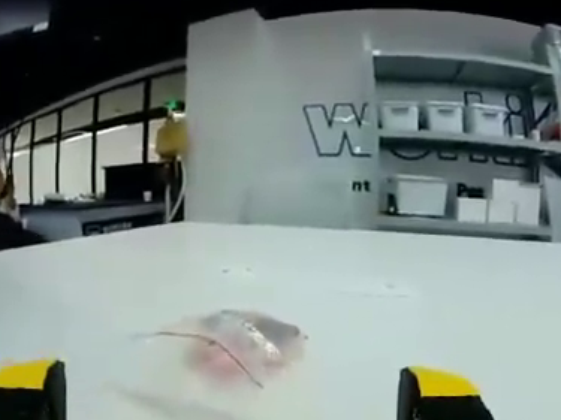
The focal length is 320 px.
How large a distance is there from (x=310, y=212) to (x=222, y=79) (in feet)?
4.75

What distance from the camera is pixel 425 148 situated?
7.840 ft

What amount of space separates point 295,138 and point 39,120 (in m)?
4.46

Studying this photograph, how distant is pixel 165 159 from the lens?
8.301 ft

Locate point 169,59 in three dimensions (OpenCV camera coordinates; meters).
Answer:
(-1.267, -1.867, 3.383)

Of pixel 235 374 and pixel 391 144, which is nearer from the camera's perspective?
pixel 235 374

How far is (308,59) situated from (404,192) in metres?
1.42

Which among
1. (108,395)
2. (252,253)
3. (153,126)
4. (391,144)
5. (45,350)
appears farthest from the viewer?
(153,126)

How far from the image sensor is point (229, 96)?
8.960 feet

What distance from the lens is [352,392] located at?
170 mm

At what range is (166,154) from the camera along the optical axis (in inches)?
97.54

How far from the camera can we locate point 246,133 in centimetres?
273.6

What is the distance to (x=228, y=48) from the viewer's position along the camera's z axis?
2695 millimetres

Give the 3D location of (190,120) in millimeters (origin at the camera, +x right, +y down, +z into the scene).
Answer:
(-814, -849, 2803)

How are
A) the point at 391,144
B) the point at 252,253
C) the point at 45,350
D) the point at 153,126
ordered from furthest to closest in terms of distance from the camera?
the point at 153,126
the point at 391,144
the point at 252,253
the point at 45,350

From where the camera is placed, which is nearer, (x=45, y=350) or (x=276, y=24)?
(x=45, y=350)

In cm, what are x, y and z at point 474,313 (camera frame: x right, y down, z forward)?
(21.3, 10.4, 28.1)

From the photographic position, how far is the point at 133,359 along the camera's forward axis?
191mm

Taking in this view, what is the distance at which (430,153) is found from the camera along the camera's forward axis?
7.813 feet

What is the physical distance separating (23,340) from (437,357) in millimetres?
333

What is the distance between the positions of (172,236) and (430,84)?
249.5cm

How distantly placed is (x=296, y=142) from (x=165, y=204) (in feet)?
4.12

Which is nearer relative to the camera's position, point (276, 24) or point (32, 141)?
point (276, 24)
